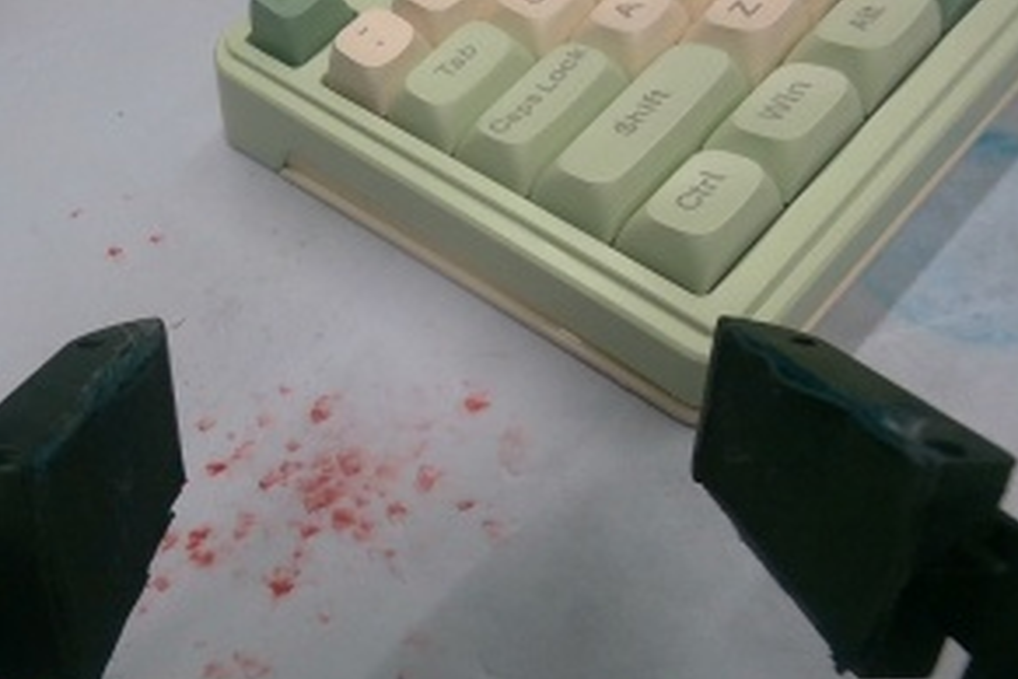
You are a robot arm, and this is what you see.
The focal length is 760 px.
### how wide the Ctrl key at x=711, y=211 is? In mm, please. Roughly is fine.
approximately 23 mm

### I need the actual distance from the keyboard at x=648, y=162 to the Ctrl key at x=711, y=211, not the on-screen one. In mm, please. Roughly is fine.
approximately 15 mm

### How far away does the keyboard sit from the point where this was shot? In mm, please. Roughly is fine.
approximately 128 mm

